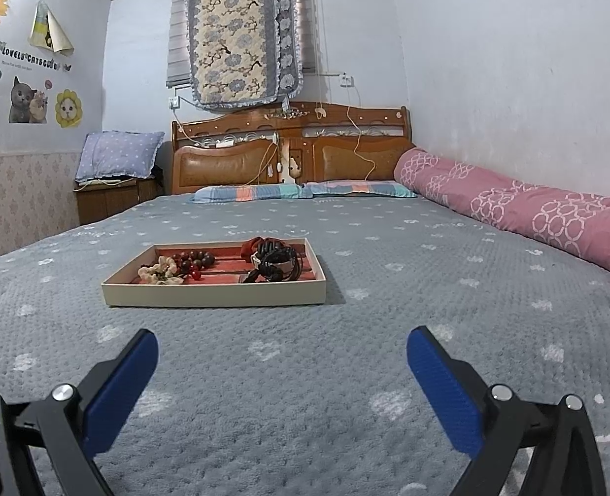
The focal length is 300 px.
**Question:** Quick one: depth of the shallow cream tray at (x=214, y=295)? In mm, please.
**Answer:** Somewhere near 390mm.

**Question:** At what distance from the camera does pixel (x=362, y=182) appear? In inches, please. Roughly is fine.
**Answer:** Around 71in.

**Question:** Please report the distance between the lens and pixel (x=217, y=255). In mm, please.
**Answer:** Somewhere near 615mm.

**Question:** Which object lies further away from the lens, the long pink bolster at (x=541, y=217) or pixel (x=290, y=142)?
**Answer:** Pixel (x=290, y=142) lies farther out.

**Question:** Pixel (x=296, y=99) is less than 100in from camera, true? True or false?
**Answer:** true

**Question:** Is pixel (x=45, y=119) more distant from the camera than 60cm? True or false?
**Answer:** true

